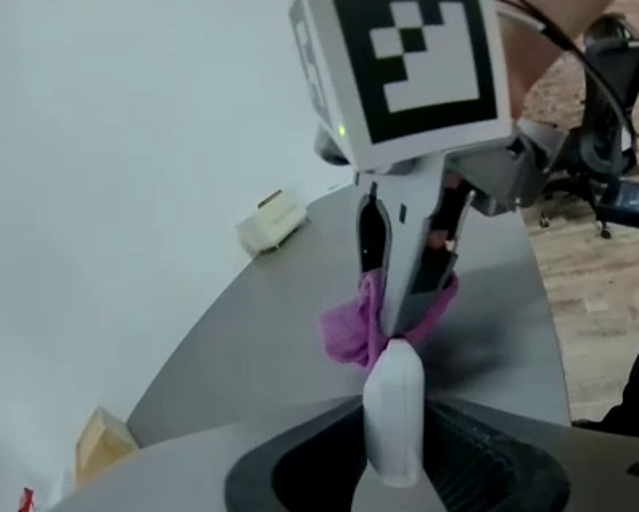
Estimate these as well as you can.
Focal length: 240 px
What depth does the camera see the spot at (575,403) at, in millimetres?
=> About 399 mm from the camera.
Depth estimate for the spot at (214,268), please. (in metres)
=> That's 0.764 m.
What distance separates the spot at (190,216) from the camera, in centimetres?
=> The camera is 74.1 cm from the spot at (190,216).
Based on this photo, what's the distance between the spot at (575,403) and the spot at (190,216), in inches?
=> About 53.1 in apart.
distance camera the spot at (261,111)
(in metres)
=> About 1.018 m.
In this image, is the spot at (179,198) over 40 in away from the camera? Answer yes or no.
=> No.
